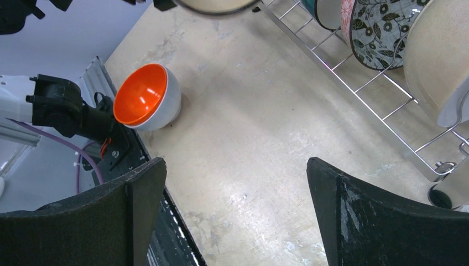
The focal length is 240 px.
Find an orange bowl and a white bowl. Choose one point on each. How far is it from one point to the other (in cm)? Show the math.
Orange bowl: at (140, 93), depth ≈ 43.0 cm
White bowl: at (165, 114), depth ≈ 37.6 cm
Offset in the image plane ≈ 7.4 cm
Depth offset = 43.0 - 37.6 = 5.4 cm
Total distance = √(offset in the image plane² + depth offset²) = √(7.4² + 5.4²) = 9.2 cm
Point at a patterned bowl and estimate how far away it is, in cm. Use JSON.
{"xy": [381, 19], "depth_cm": 23.8}
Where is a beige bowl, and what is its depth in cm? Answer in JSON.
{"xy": [437, 50], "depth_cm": 14.4}
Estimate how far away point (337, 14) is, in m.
0.237
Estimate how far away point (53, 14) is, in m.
0.568
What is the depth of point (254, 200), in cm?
30.3
